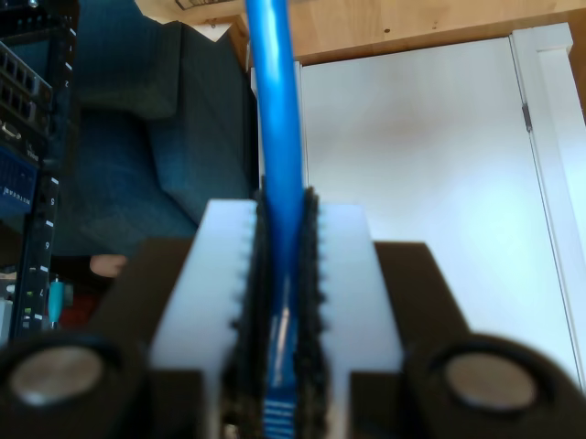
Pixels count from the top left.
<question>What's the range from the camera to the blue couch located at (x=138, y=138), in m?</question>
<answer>1.205 meters</answer>
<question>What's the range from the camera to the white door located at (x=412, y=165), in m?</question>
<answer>1.884 meters</answer>
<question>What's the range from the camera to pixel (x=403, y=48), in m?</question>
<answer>2.045 meters</answer>
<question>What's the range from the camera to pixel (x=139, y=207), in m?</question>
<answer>1.110 meters</answer>
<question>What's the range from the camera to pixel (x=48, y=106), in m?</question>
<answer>0.548 meters</answer>
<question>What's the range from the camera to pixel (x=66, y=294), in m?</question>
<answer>3.097 meters</answer>
